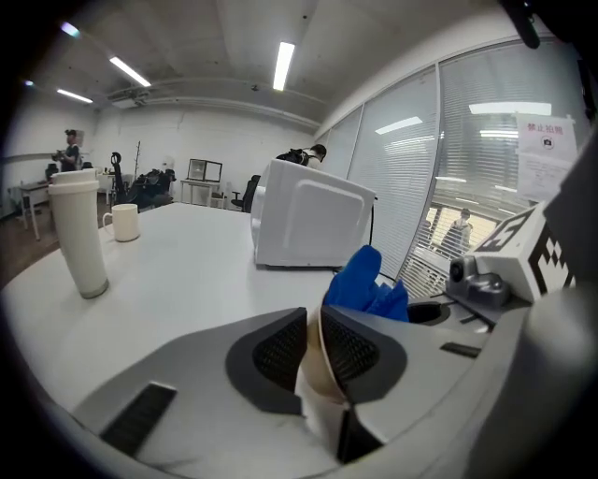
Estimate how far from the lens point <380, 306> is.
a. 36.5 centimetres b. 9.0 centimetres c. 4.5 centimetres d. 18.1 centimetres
b
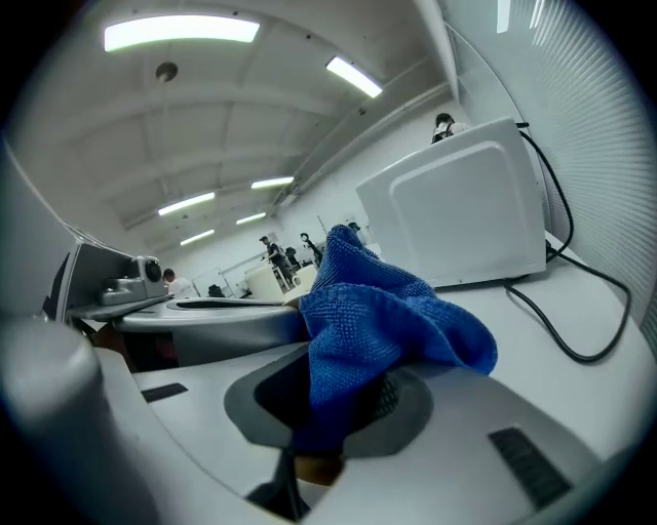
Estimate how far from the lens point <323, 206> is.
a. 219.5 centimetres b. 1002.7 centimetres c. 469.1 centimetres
c
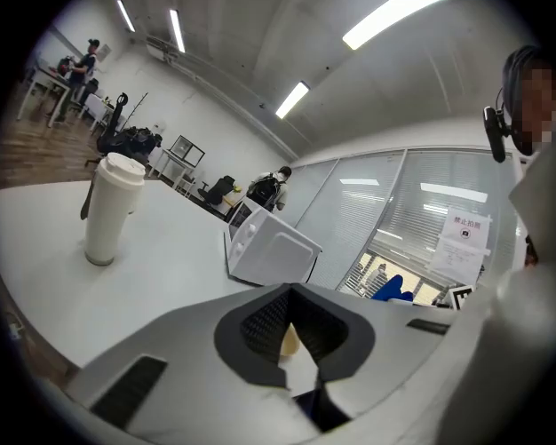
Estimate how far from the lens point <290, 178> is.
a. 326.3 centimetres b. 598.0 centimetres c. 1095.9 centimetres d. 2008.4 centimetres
a
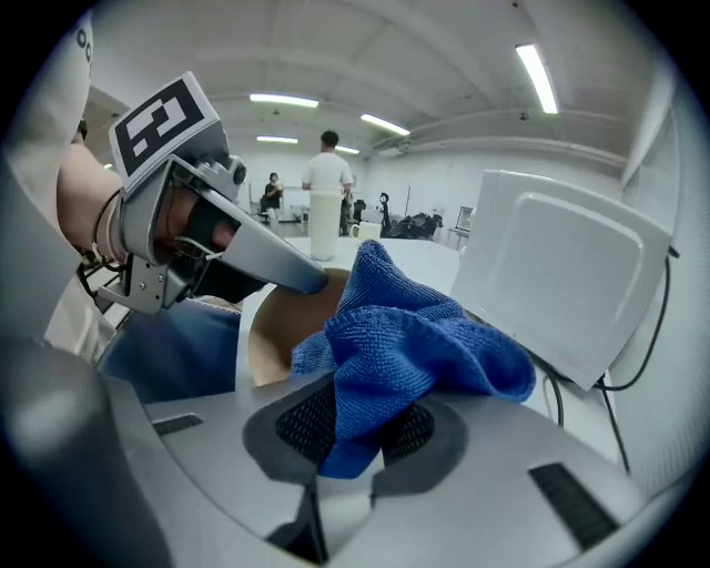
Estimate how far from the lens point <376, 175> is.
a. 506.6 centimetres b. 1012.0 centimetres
a
